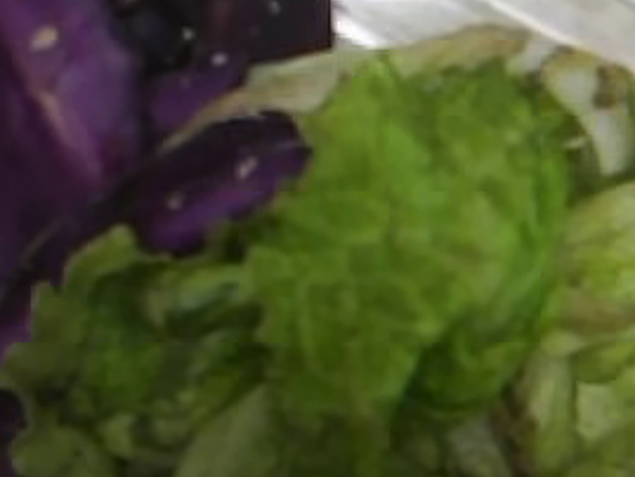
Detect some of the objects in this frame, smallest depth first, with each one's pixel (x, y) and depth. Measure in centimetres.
1. purple cabbage: [227, 171], 12.1 cm
2. purple cabbage: [178, 95], 12.5 cm

